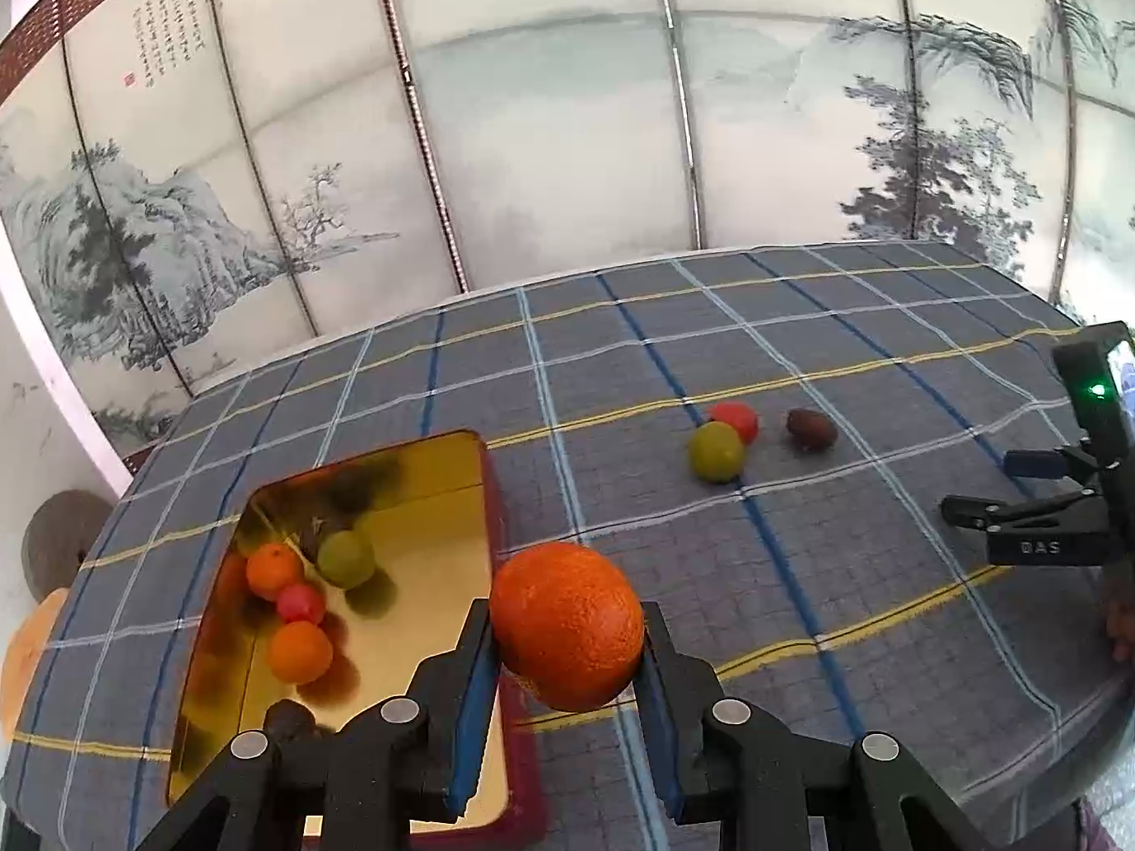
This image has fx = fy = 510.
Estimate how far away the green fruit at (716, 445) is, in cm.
30.6
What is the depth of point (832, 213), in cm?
82.6
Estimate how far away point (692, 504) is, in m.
0.297
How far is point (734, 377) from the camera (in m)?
0.391
